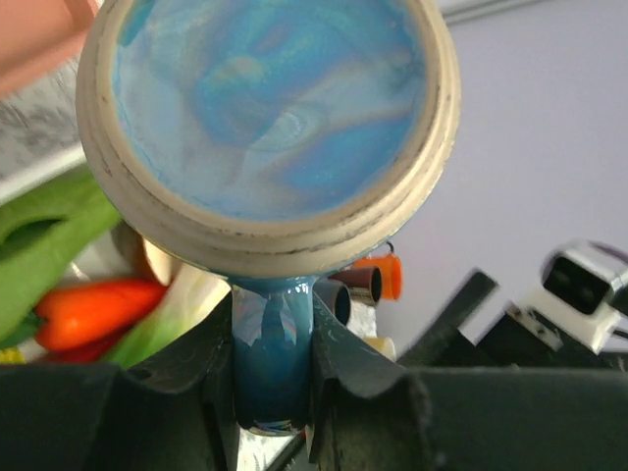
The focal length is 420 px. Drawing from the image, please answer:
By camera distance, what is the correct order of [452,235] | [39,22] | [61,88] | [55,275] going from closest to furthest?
[55,275], [39,22], [61,88], [452,235]

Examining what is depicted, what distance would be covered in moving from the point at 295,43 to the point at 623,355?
0.390 m

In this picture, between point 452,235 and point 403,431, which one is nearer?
point 403,431

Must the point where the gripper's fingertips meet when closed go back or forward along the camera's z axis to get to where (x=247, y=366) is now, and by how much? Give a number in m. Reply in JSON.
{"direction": "back", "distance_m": 0.048}

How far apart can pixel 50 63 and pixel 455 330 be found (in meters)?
0.357

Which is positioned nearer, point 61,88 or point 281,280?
point 281,280

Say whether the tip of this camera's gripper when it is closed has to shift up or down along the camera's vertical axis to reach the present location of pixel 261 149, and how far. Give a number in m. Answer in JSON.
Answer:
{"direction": "up", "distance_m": 0.038}

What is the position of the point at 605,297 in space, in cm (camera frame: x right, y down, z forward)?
(20.0, 4.3, 30.6)

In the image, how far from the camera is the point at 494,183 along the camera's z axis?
93.3 cm

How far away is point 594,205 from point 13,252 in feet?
3.166

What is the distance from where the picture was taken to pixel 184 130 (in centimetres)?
8.6

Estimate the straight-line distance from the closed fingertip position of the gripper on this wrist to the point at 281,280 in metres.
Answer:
0.065

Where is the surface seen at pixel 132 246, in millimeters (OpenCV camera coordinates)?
(-156, 10, 350)

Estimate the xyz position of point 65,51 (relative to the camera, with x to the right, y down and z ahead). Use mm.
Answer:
(-177, -131, 285)

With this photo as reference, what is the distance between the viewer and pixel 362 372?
2.94 inches

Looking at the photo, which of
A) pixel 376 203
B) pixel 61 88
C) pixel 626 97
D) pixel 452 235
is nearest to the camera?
pixel 376 203

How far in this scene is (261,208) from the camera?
8.1 centimetres

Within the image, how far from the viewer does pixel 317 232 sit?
0.080m

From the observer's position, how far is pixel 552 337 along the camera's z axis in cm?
32.5

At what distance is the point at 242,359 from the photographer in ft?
0.328

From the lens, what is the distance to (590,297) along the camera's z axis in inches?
12.36

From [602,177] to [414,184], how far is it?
3.090 ft

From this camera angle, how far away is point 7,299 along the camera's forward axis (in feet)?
0.715

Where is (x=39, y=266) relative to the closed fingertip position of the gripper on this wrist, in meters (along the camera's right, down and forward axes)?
(-0.149, -0.002, 0.089)

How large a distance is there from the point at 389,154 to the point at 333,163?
0.011m

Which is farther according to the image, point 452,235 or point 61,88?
point 452,235
